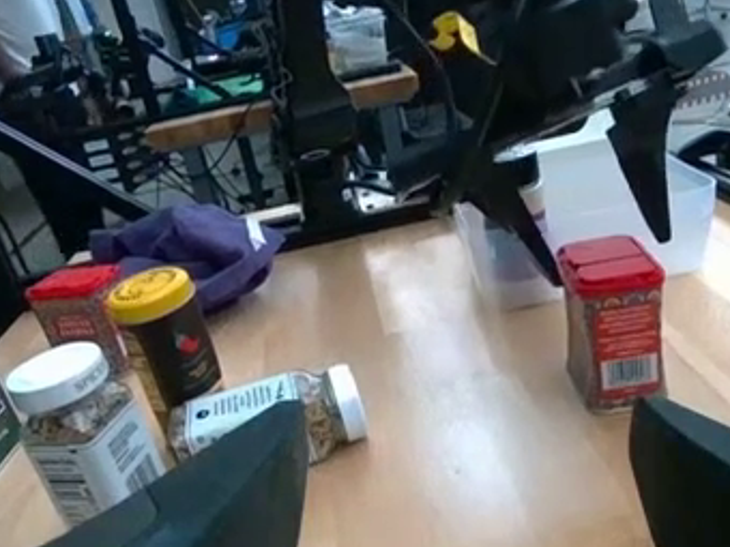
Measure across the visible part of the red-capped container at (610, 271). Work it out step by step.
Real size ≈ 9.9 cm
Edges: (609, 239), (623, 408)
Size in pixels = √((623 - 609)² + (408 - 239)²) = 170 px
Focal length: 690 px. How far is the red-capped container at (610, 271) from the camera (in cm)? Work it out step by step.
Distance from the camera = focal length · real size / size in pixels = 690 · 9.9 / 170 = 40.2 cm
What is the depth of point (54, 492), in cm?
35.4
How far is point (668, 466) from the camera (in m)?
0.092
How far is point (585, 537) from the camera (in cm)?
32.3
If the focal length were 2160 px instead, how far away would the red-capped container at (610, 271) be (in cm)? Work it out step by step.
Distance from the camera = focal length · real size / size in pixels = 2160 · 9.9 / 170 = 125.8 cm
